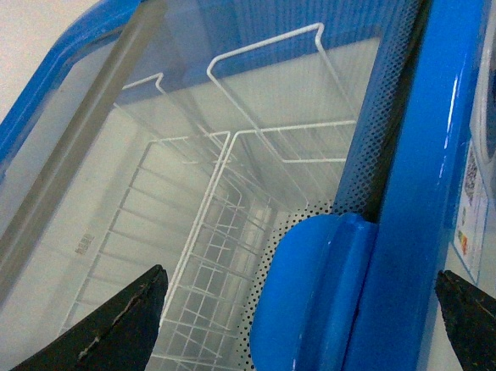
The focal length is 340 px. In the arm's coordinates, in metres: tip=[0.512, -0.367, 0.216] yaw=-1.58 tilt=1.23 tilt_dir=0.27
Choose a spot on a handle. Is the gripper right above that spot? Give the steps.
Handle: pixel (310, 313)
Where the gripper would land: (348, 308)
Error right in the picture ≈ -0.012 m
Error up in the picture ≈ -0.002 m
Picture right, in the arm's axes = (cos(yaw), sin(yaw)) = (cos(-1.58), sin(-1.58)) = (-0.009, -1.000)
Picture up, in the arm's axes = (-sin(yaw), cos(yaw)) = (1.000, -0.009)
Move = error right · picture right + error up · picture up = -0.012 · (-0.009, -1.000) + (-0.002) · (1.000, -0.009) = (-0.002, 0.012) m
Target = tip + move = (0.512, -0.367) + (-0.002, 0.012) = (0.510, -0.355) m
Length of the move = √((-0.002)² + 0.012²) = 0.012 m
Lined up (within 0.02 m)? 0.012 < 0.02, so yes
